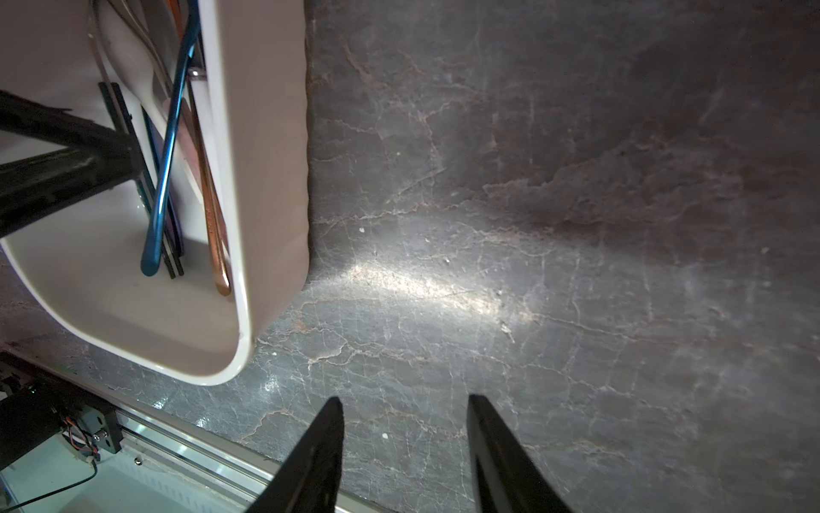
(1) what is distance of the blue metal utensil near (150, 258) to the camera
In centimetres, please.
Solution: Approximately 17.9 centimetres.
